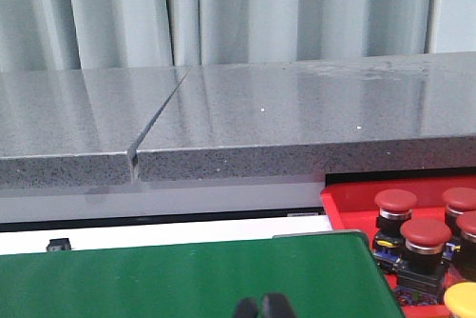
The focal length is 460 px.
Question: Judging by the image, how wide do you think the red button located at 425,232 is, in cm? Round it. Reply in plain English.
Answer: 4 centimetres wide.

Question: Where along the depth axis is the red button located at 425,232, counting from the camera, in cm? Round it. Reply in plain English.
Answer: Roughly 36 centimetres.

